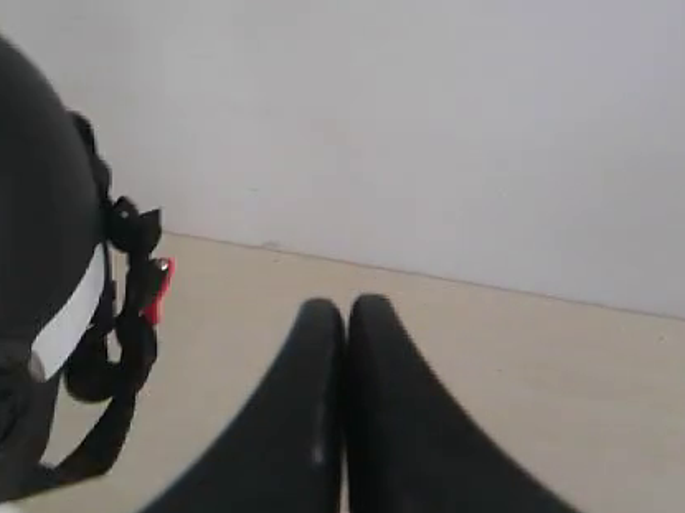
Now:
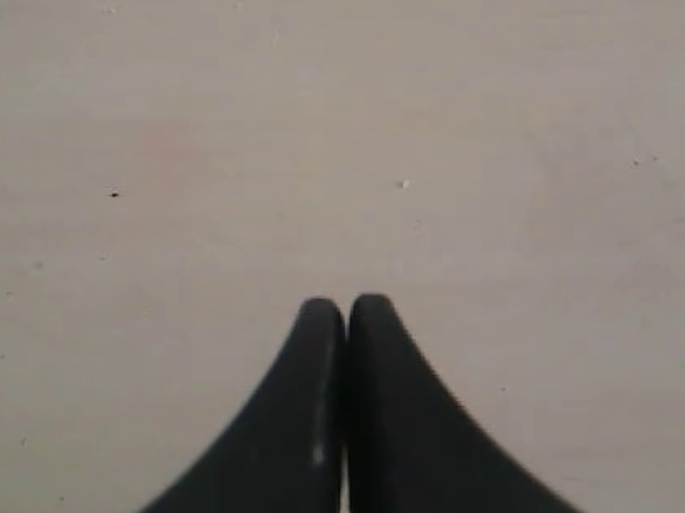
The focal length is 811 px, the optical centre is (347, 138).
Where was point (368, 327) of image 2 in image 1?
on the gripper
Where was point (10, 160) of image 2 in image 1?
hidden
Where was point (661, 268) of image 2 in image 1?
out of view
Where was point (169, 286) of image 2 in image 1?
out of view
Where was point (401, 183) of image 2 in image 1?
out of view
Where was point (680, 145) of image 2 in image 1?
out of view
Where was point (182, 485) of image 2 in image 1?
on the gripper
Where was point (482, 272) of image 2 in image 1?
out of view
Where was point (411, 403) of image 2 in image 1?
on the gripper
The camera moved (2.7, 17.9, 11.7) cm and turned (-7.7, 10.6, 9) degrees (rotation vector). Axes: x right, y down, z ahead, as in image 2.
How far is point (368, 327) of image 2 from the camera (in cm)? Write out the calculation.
Match in image 1: it moves with the camera, so can't triangulate
Depth ~ 10.6 cm
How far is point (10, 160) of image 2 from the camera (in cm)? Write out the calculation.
Match in image 1: hidden, so can't triangulate
Depth ~ 43.2 cm
